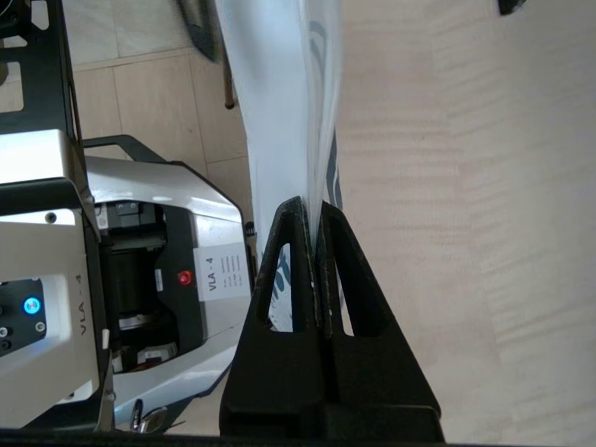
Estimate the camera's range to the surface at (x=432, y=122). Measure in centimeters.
27.5 centimeters.
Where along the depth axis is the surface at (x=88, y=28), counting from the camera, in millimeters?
1104 millimeters.
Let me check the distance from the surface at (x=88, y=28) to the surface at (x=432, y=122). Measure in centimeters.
118.9 centimeters.
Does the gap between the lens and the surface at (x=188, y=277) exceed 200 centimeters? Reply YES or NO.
NO.
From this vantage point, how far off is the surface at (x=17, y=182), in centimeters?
40.2 centimeters.
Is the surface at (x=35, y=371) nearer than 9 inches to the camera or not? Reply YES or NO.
NO.
